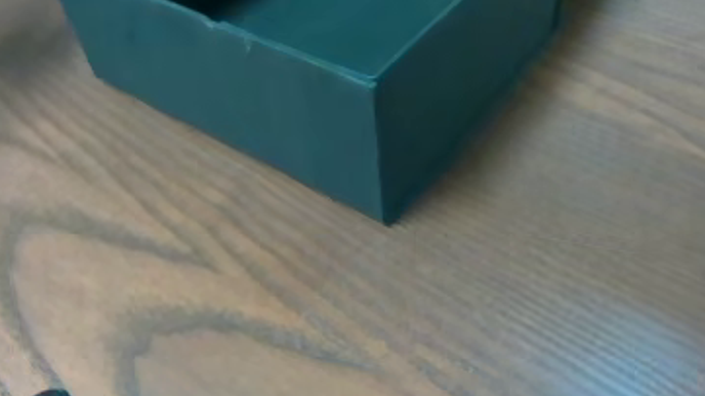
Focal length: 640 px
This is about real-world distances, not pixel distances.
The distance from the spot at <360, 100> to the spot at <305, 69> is 25 millimeters.
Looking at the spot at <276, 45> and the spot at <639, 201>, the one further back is the spot at <639, 201>.
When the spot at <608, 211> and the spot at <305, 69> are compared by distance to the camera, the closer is the spot at <305, 69>.
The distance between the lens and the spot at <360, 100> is 232 millimeters.
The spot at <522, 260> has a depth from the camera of 263 millimeters.
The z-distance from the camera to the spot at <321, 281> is 265 millimeters.
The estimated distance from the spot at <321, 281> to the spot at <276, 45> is 97 millimeters.
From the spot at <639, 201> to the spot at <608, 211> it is 16 millimeters.
